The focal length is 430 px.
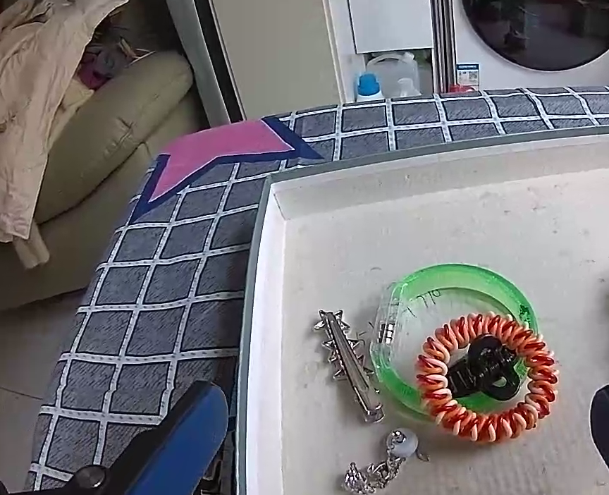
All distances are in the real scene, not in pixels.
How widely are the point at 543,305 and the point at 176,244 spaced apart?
242mm

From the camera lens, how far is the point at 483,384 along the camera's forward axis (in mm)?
149

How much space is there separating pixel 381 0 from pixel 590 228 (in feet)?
3.563

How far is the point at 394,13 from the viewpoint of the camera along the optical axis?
1078 millimetres

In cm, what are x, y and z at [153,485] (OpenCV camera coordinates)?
(-3.3, 4.6, 7.5)

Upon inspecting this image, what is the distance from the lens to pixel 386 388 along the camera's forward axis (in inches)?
6.94

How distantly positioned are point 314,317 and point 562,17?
1.166 m

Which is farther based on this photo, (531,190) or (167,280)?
(167,280)

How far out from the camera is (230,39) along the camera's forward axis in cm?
91.7

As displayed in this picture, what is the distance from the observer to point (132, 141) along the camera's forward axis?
776 millimetres

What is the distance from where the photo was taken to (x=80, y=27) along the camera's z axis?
32.38 inches

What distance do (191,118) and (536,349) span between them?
1059mm

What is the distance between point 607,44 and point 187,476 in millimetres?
1356

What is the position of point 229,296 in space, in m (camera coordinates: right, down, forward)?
(-0.045, 0.028, 0.252)

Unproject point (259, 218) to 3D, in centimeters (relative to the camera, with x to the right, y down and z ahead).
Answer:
(-2.5, -1.6, 24.0)

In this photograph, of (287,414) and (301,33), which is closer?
(287,414)

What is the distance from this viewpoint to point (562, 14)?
899mm

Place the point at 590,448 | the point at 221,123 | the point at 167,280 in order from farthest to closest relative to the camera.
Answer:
the point at 221,123 > the point at 167,280 > the point at 590,448

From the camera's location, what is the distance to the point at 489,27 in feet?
3.262

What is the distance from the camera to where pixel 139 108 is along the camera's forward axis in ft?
2.615

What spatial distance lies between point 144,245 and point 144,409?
138mm

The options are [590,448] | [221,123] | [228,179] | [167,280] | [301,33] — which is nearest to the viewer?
[590,448]

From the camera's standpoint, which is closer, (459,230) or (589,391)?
(589,391)
